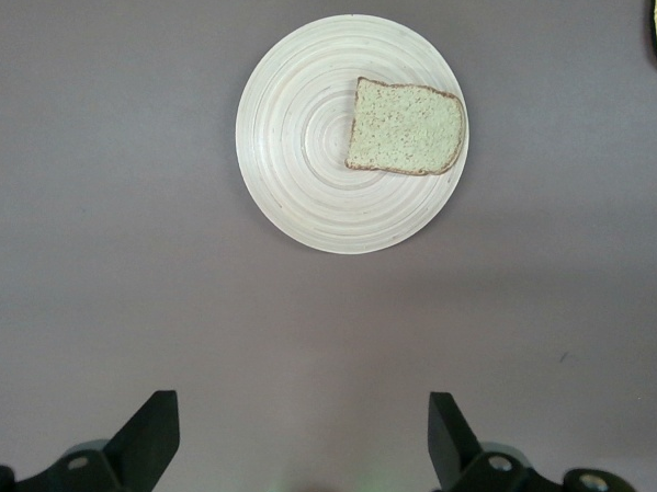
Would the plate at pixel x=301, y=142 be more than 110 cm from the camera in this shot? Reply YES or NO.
NO.
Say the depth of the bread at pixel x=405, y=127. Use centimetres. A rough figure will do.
55
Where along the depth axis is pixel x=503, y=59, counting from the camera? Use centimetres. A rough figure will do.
57
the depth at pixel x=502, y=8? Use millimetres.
557
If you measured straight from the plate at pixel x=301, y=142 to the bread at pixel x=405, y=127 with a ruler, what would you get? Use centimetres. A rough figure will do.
14
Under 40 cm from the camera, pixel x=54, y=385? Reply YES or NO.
NO.
